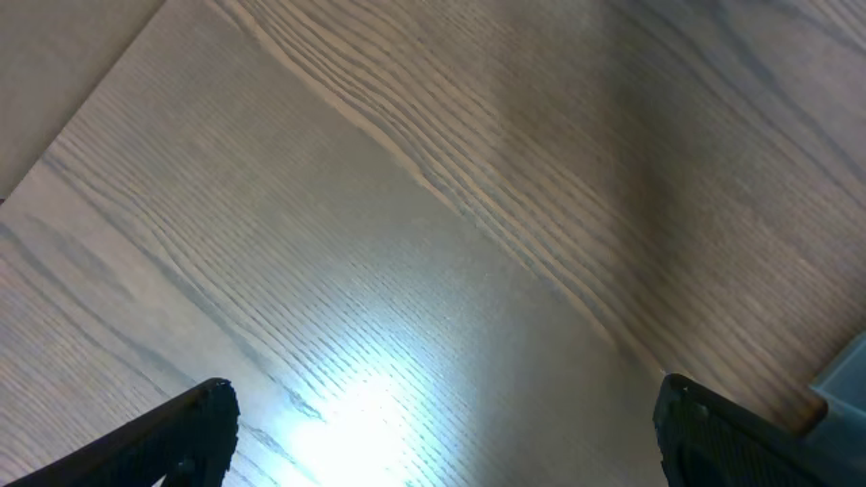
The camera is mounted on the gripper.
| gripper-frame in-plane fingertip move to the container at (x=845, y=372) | 29.8 centimeters right; 15.2 centimeters down. |
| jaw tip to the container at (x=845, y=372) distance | 37.7 centimeters. |
